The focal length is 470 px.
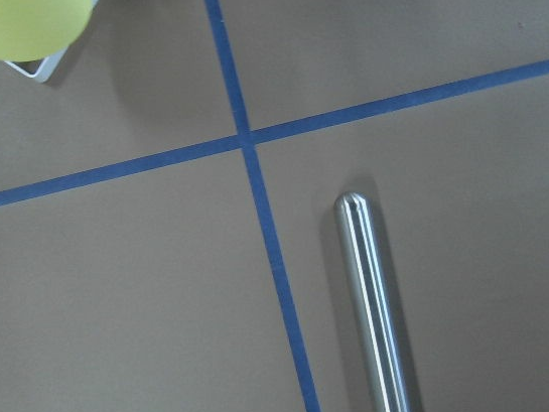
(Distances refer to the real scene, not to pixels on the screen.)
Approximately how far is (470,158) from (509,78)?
0.06m

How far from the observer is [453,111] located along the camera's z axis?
33.1 centimetres

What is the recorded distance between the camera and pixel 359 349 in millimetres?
330

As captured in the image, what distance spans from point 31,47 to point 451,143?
0.27m

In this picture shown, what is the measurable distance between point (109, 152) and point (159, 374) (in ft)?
0.53

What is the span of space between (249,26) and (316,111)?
0.247 feet

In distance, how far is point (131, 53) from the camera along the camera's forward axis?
32.5 cm

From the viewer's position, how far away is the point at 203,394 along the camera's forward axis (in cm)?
32.9

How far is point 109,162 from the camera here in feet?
1.07

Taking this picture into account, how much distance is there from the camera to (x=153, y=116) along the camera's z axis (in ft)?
1.07

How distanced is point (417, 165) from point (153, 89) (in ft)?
0.63

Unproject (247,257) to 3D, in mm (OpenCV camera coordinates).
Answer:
(-19, 36, 329)

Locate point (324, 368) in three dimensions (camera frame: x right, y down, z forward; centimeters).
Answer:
(3.5, 11.4, 33.1)

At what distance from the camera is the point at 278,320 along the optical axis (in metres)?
0.33

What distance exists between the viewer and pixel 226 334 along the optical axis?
0.33 metres

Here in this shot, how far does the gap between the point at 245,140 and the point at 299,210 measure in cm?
6.2

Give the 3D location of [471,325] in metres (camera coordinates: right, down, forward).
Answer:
(0.139, 0.084, 0.333)

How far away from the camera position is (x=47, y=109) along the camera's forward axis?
32.4cm
